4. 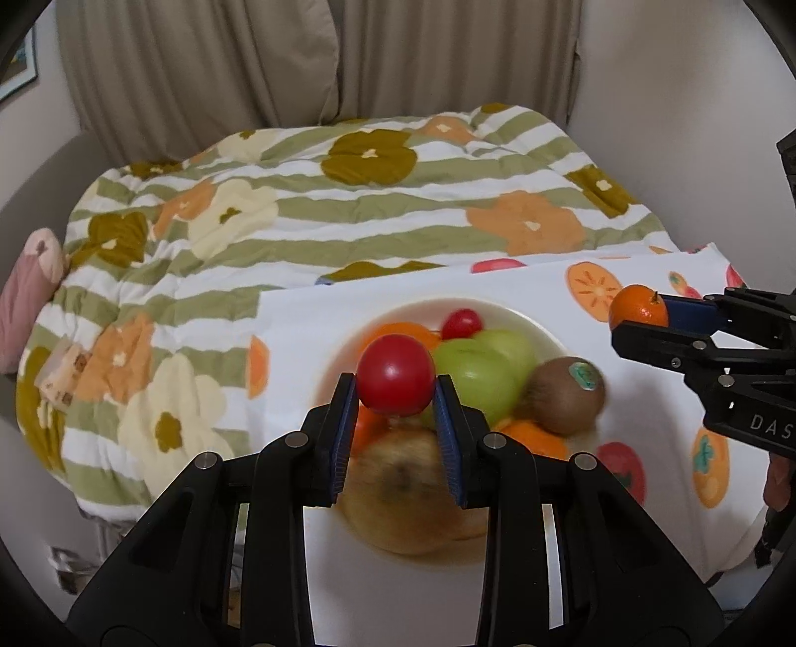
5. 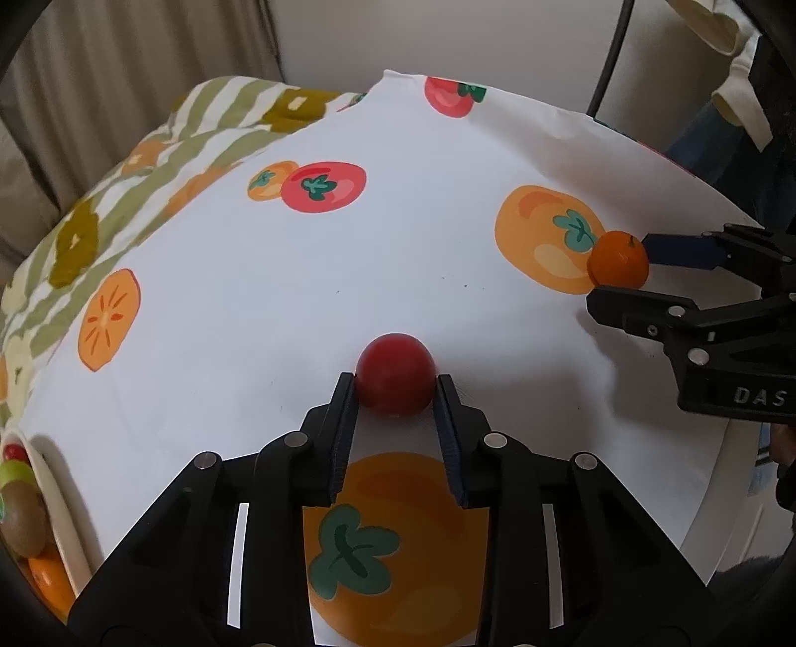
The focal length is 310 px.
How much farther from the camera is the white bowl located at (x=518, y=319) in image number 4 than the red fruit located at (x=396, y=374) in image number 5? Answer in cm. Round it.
12 centimeters.

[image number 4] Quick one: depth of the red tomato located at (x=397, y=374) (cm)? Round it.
About 11 centimeters.

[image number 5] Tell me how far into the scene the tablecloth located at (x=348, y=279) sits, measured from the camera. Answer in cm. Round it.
About 16 centimeters.

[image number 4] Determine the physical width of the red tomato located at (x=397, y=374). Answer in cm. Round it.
About 3 centimeters.

